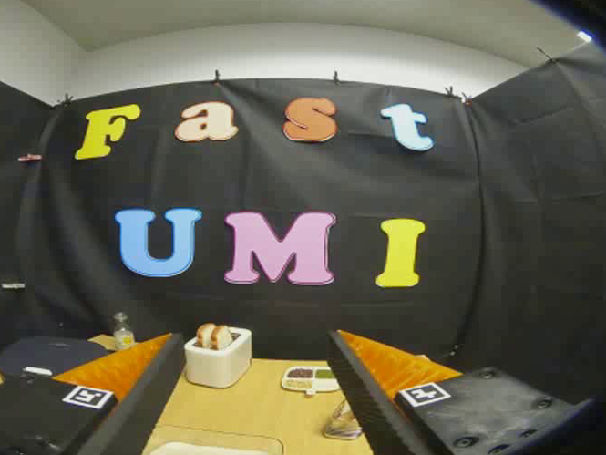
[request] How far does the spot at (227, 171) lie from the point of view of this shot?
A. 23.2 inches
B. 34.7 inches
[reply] B
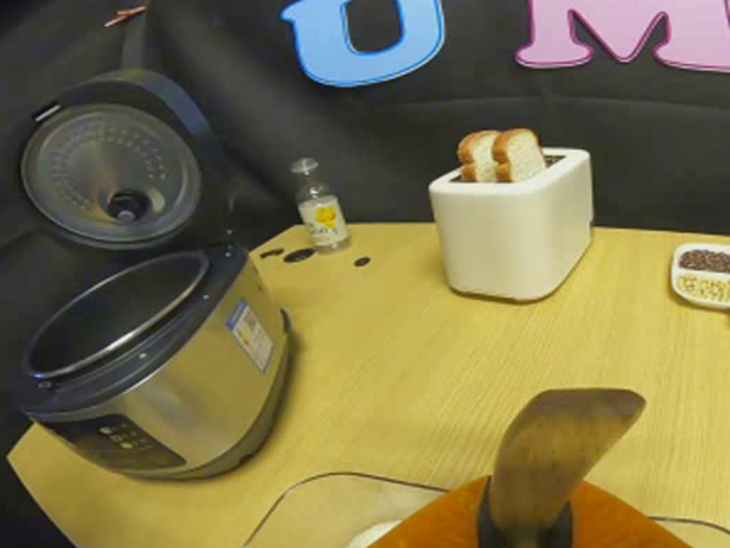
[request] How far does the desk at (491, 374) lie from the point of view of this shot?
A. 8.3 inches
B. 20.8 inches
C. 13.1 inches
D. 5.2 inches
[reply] C
